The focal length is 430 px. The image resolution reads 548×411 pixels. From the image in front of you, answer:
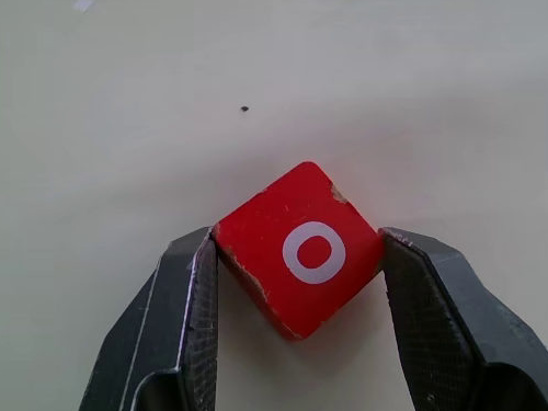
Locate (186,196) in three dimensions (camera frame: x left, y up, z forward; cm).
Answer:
(2.2, 0.2, 10.8)

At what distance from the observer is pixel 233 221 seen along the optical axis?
102 mm

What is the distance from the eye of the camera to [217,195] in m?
0.109

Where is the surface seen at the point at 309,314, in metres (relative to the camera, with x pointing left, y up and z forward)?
(-0.008, -0.024, 0.096)

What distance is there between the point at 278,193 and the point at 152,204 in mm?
32

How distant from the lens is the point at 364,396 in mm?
91

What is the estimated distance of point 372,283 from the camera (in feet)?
0.338

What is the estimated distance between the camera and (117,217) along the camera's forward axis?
10.6cm

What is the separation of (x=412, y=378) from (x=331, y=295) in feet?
0.079

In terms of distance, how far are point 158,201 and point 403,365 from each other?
69 mm

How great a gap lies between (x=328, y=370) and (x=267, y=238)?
0.107ft

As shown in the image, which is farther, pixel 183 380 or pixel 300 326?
pixel 300 326

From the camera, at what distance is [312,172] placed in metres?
0.109

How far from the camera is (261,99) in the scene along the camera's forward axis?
123mm

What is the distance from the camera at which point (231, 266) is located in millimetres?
102

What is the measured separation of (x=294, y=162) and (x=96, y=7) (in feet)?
0.270

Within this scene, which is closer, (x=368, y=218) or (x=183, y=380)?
(x=183, y=380)

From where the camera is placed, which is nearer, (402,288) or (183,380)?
(183,380)

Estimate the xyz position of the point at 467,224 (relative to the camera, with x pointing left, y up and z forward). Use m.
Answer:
(-0.048, -0.005, 0.108)

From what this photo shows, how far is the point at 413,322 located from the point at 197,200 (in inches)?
2.26

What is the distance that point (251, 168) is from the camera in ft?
0.368
